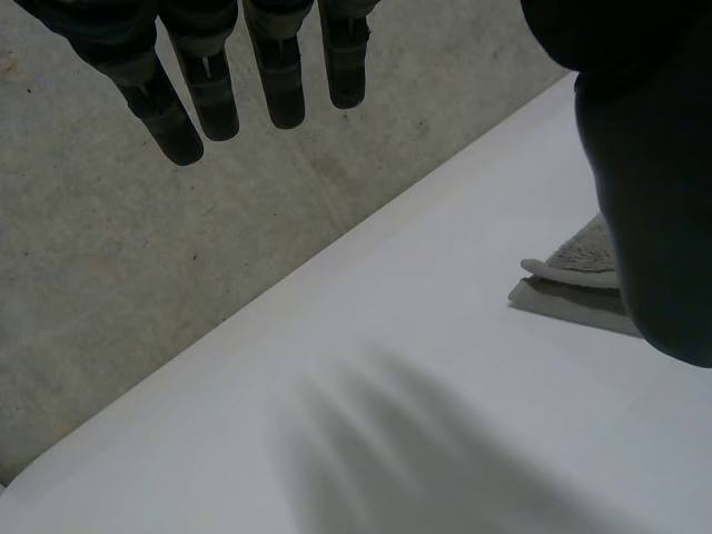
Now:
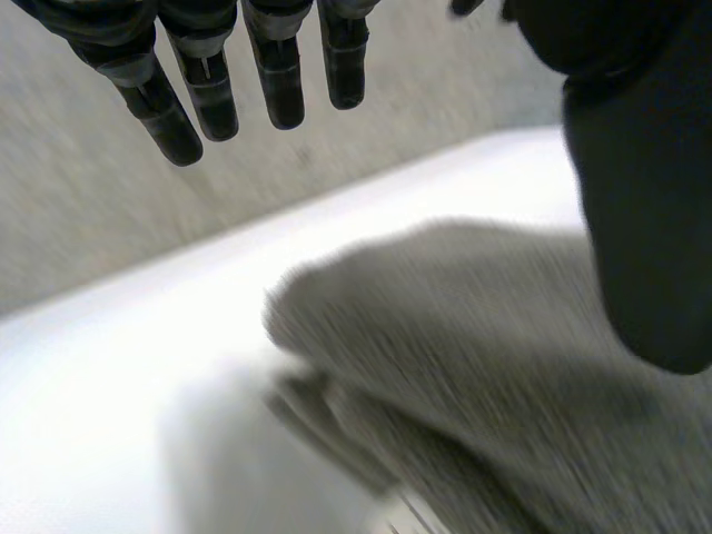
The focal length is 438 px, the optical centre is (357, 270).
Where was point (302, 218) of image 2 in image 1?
[460, 187]
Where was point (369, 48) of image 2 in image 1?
[469, 15]
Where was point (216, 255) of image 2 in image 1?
[399, 236]
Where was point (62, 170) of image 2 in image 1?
[247, 201]
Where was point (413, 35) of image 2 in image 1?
out of view
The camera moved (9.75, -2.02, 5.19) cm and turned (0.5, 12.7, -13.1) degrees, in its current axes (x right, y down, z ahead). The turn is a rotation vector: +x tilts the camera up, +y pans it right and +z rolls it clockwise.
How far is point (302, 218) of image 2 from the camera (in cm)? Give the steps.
Match in image 1: (460, 187)
Lens distortion: small
With the camera's turn undone = (460, 187) rotated by (-0.5, -12.7, 13.1) degrees = (377, 207)
Disparity in x = 377 - 302 = 75 px
Pixels from centre = 377 - 357 = 20 px
Depth = (focal length · move right - pixels from centre · move ahead) / disparity = (438 · 9.75 - 20 · 5.19) / 75 = (4270.5 - 103.8) / 75 = 4166.7 / 75 = 55.6 cm
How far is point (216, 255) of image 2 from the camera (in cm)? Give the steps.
Match in image 1: (399, 236)
Lens distortion: small
With the camera's turn undone = (399, 236) rotated by (-0.5, -12.7, 13.1) degrees = (309, 239)
Disparity in x = 309 - 216 = 93 px
Pixels from centre = 309 - 357 = -48 px
Depth = (focal length · move right - pixels from centre · move ahead) / disparity = (438 · 9.75 - (-48) · 5.19) / 93 = (4270.5 - (-249.12)) / 93 = 4519.62 / 93 = 48.6 cm
